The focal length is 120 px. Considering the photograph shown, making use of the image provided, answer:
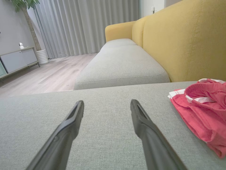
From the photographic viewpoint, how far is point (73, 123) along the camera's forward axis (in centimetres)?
7.7

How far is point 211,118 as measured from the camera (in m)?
0.20

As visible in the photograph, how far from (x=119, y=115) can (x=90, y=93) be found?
17.3 centimetres

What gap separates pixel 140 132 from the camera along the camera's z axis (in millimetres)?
82

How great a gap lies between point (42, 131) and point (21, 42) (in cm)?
338.2

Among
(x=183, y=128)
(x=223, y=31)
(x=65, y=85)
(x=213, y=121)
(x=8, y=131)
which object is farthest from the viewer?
(x=65, y=85)

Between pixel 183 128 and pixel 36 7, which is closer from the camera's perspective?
pixel 183 128

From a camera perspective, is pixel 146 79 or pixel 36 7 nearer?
pixel 146 79

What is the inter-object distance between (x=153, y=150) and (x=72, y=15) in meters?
4.04

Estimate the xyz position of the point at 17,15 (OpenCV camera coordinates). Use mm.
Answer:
(-2294, -1689, 2697)

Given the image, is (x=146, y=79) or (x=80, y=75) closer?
(x=146, y=79)

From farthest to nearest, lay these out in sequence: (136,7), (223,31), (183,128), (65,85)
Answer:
(136,7)
(65,85)
(223,31)
(183,128)

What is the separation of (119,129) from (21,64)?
2.85 meters

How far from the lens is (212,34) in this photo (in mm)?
476

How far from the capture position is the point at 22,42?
2748mm

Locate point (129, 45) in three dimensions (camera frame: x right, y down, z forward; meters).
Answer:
(0.199, -0.486, 1.504)

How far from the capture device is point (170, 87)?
397 mm

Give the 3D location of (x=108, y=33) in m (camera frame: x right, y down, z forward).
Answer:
(-0.104, -1.185, 2.762)

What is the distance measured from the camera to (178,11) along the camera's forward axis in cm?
60.2

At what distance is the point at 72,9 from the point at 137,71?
3575 mm

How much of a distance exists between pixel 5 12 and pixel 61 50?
1.61m

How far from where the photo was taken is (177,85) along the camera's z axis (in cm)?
41.4

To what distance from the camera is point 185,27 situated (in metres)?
0.53
